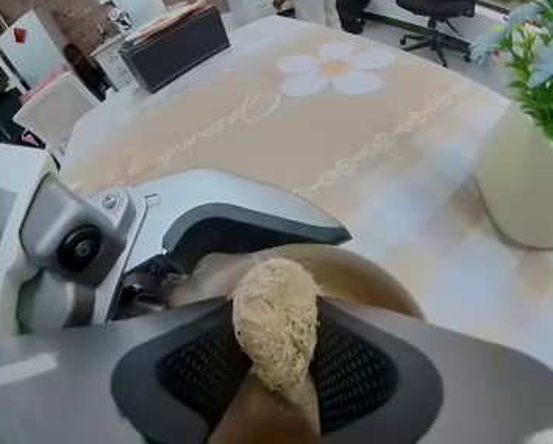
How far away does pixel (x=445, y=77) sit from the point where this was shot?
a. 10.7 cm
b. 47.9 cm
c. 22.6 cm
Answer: c
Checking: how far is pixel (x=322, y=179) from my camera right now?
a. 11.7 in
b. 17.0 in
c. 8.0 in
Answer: c
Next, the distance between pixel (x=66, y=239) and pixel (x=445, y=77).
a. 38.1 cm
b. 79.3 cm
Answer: a
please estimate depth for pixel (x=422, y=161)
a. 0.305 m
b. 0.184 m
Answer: b
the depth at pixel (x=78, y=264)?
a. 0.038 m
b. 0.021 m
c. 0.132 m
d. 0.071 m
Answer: d
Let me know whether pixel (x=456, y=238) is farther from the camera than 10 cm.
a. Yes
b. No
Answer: a
